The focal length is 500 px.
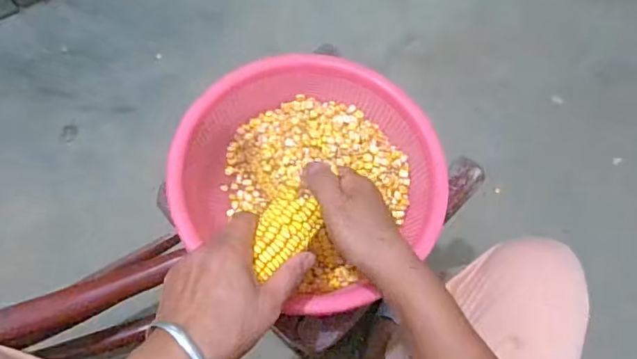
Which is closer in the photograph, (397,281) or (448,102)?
(397,281)

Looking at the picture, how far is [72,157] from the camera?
1.032m

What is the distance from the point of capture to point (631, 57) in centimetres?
105.0

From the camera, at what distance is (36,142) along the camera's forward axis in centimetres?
101.3

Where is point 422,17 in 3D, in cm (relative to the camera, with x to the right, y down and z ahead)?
(24.0, -37.3, 114.6)

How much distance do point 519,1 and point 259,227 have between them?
103.1 cm

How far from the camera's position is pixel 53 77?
1.046 meters

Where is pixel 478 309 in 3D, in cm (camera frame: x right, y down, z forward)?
(16.1, 13.1, 50.3)

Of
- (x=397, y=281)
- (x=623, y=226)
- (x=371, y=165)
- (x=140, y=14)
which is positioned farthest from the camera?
(x=140, y=14)

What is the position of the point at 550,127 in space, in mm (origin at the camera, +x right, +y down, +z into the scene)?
(494, -110, 1058)

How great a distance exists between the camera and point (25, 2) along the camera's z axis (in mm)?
1084

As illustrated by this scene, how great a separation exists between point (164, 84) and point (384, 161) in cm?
68.8

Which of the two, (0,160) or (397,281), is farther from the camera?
(0,160)

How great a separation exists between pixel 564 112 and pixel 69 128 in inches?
40.73

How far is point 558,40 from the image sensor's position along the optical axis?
1.109 meters

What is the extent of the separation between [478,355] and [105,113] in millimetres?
925

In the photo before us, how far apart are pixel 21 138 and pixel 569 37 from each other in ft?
3.900

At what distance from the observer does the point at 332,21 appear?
115.6cm

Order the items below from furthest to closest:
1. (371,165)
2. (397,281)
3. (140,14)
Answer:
(140,14) → (371,165) → (397,281)

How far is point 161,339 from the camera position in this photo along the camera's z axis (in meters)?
0.342

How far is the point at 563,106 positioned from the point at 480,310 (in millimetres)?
724

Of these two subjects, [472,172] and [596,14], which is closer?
[472,172]

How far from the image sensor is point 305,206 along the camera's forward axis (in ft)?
1.380
